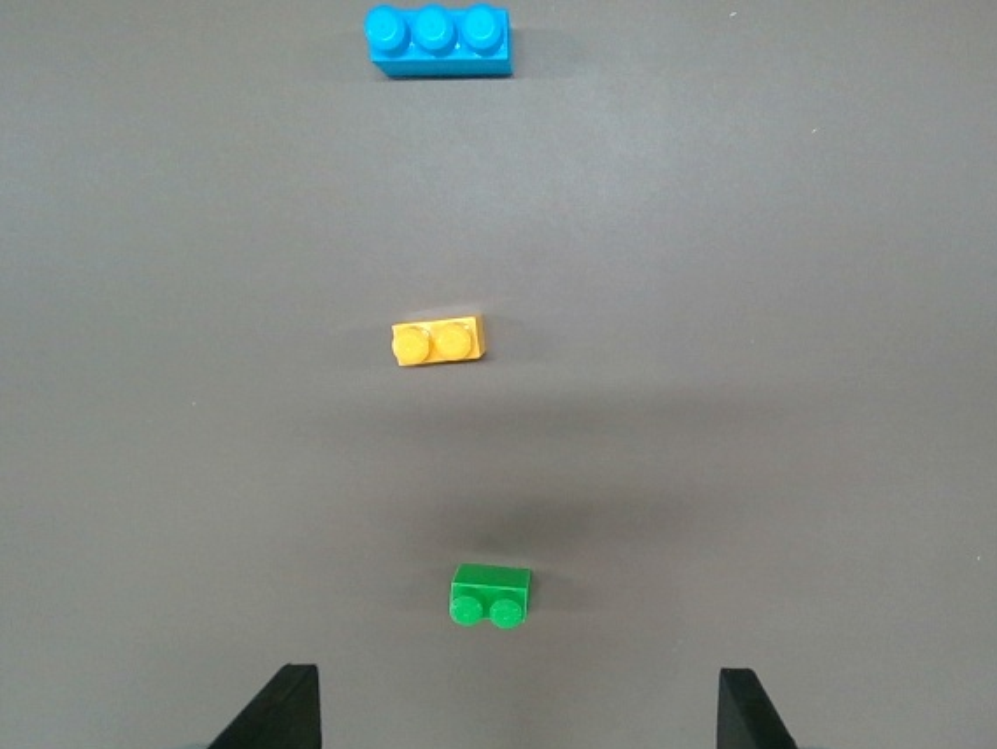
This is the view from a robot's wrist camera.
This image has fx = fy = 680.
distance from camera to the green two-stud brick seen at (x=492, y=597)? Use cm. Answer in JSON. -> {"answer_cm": 55.1}
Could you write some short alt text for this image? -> Three colourful toy bricks spread out on a grey surface in front of a gripper.
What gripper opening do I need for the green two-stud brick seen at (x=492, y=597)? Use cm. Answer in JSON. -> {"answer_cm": 6.6}
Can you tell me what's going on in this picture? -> Blue, yellow and green toy bricks lie spaced apart on a plain grey surface, with two dark gripper fingers showing at the bottom edge.
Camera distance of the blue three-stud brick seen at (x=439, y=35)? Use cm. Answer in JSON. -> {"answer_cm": 43.6}
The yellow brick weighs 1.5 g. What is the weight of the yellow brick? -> The yellow brick weighs 1.5 g.
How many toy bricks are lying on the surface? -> Three bricks
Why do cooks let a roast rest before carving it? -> Resting lets the juices settle back through the meat so that fewer run out when it's cut.
